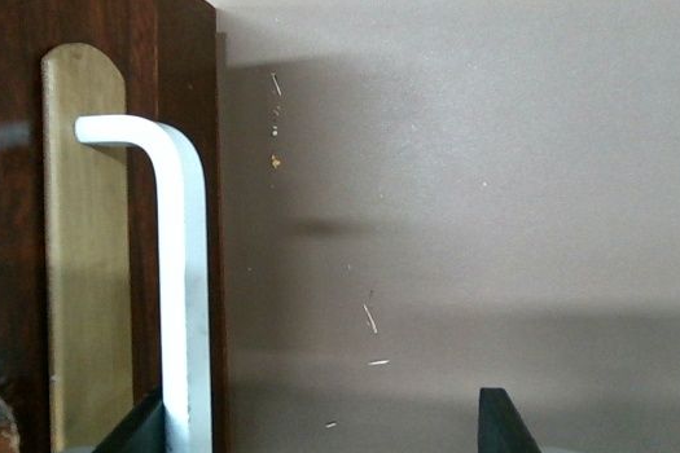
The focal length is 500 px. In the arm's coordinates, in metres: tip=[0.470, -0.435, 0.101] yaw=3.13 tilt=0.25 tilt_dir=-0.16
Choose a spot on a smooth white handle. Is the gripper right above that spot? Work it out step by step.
Smooth white handle: at (176, 166)
Where the gripper would land: (397, 313)
Offset right in the image: about -0.029 m
Offset up in the image: about 0.077 m
Image right, in the arm's axes = (cos(yaw), sin(yaw)) = (cos(3.13), sin(3.13)) = (-1.000, 0.012)
Image up, in the arm's axes = (-sin(yaw), cos(yaw)) = (-0.012, -1.000)
Move = offset right * image right + offset up * image up = -0.029 * (-1.000, 0.012) + 0.077 * (-0.012, -1.000) = (0.028, -0.077) m
Target = tip + move = (0.470, -0.435) + (0.028, -0.077) = (0.498, -0.512) m
Length of the move = sqrt(0.028^2 + (-0.077)^2) = 0.082 m
Lined up (within 0.02 m)? 0.082 >= 0.02, so no
